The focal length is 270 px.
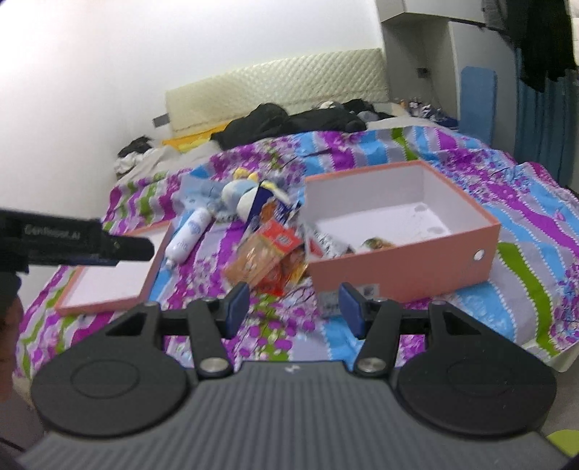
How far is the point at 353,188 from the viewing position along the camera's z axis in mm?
663

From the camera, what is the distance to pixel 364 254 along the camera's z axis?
349mm

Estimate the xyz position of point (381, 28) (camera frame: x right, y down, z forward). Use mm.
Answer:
(716, -1612, 1687)

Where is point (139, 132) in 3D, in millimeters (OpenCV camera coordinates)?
(-1447, -860, 2115)

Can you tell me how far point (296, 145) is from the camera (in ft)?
3.074

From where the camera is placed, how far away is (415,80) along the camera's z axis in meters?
1.906

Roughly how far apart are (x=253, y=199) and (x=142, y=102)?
2129mm

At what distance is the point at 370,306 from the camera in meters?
0.095

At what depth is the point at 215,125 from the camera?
6.708ft

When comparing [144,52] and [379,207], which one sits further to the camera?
[144,52]

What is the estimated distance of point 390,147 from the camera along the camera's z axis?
0.868 meters

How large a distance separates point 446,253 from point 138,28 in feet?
8.960

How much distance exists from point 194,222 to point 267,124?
64.2cm

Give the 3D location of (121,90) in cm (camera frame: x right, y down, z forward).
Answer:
(-159.7, -124.1, 188.6)

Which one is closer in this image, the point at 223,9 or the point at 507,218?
the point at 507,218

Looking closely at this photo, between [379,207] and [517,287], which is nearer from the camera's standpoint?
[517,287]

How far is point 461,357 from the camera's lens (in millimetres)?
52

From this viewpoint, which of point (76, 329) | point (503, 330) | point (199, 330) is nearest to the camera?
point (199, 330)

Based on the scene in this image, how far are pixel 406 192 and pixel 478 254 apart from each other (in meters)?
0.338

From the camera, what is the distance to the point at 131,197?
1001mm

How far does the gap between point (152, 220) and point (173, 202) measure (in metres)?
0.123

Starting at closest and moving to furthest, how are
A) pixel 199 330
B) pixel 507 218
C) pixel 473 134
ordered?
1. pixel 199 330
2. pixel 507 218
3. pixel 473 134

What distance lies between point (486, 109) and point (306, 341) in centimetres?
183.2
